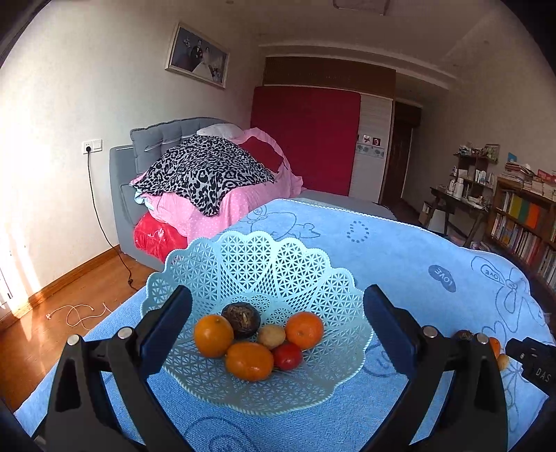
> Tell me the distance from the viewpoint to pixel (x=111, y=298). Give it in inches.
About 40.5 inches from the camera.
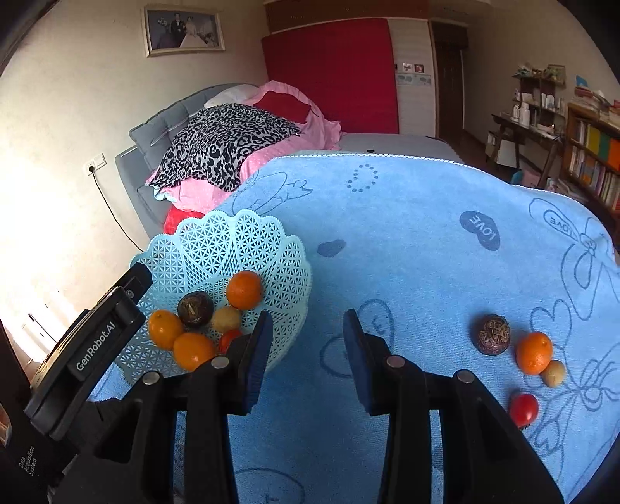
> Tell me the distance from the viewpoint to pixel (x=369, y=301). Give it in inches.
About 8.7 inches from the camera.
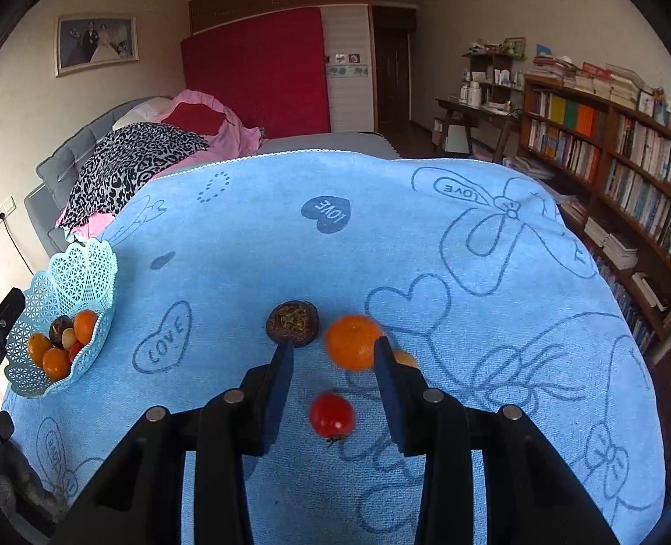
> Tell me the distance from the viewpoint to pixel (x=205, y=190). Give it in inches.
About 15.5 inches from the camera.
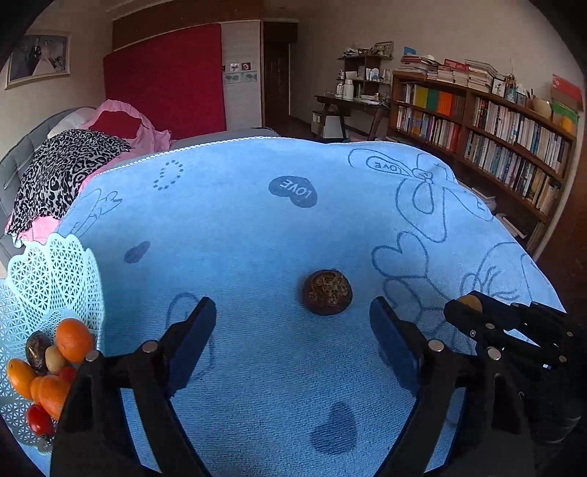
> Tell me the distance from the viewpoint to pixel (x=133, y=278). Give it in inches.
About 7.1 inches from the camera.
